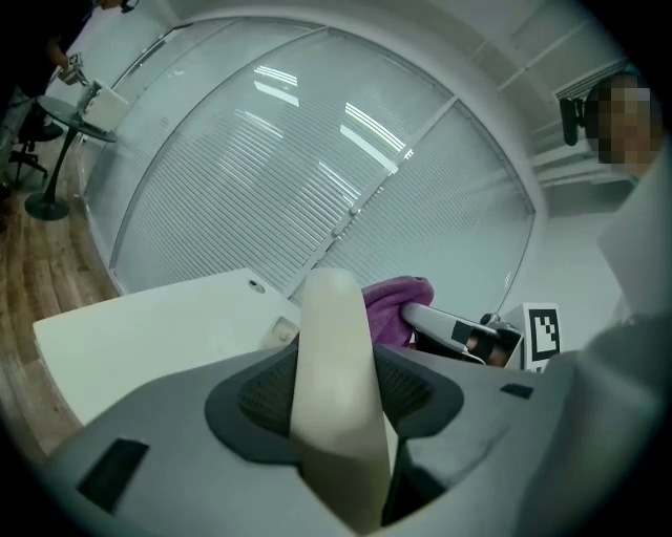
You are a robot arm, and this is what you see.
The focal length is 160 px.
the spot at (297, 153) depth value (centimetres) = 57.5
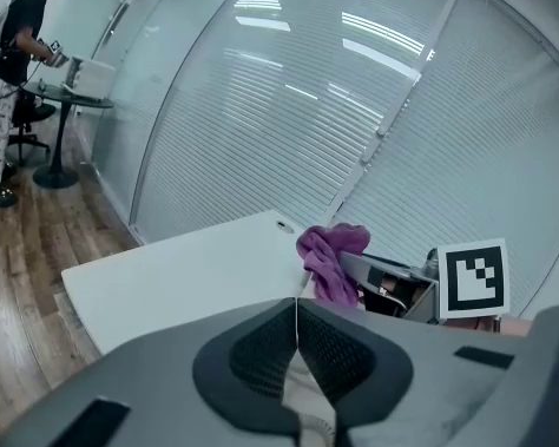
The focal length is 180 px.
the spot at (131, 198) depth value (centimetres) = 107.7
